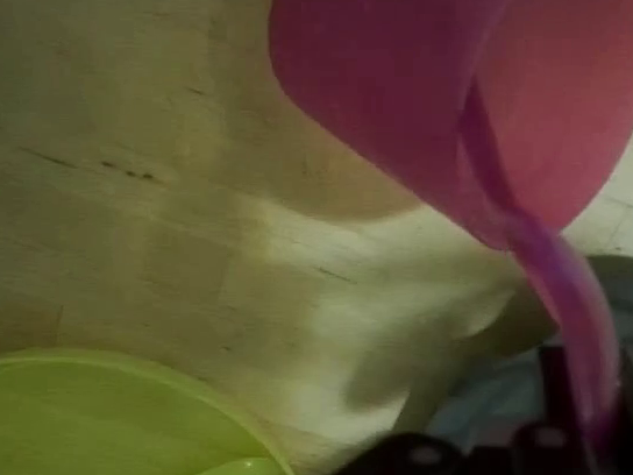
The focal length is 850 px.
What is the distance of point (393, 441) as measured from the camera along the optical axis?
123 mm

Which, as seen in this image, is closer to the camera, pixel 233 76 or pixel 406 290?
pixel 233 76

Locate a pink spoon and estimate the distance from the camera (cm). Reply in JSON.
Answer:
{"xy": [574, 291], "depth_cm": 14.8}

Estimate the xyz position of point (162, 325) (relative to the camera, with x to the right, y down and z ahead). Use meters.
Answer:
(-0.058, 0.034, 0.331)

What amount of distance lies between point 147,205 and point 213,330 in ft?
0.18

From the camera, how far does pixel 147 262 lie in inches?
12.59

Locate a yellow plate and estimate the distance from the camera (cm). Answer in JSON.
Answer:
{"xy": [36, 438], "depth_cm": 35.9}

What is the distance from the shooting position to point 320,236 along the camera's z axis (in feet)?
1.02

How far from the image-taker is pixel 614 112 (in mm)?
192

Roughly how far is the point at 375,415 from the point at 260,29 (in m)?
0.16

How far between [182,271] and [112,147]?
0.166 feet

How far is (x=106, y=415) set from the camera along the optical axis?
0.35m

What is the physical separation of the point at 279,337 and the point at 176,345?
0.04 m

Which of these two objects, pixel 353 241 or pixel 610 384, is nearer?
pixel 610 384

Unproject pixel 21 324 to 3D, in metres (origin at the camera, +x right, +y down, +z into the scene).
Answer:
(-0.110, 0.033, 0.335)

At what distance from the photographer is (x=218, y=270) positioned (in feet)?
1.05

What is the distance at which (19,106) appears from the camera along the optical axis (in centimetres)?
29.6

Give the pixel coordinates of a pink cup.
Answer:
(384, 29)

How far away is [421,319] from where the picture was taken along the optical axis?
12.70 inches

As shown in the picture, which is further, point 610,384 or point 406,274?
point 406,274
